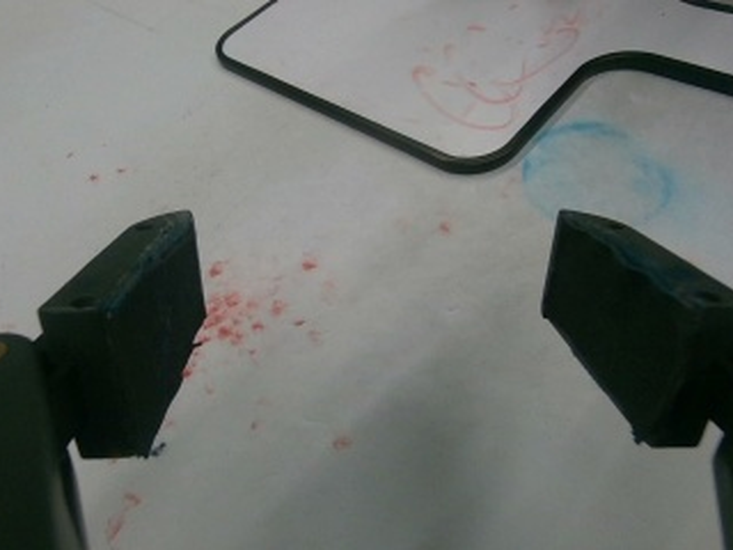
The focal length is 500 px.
How far from the camera would you say the paddle-shaped whiteboard at [344, 40] is?
Around 224 mm.
How far from the camera would you say the red scribble at [486, 79] is?
Around 194 mm.
How far from the camera would you say the spot at pixel [168, 115] is?
Around 219 mm.
How far from the camera would you say the spot at pixel [530, 81] is?
Around 189 mm.
How far from the camera would you say the spot at pixel [58, 372] is?
Around 73 mm.
How far from the camera would you say the spot at pixel [163, 486] is?
Around 128 mm.
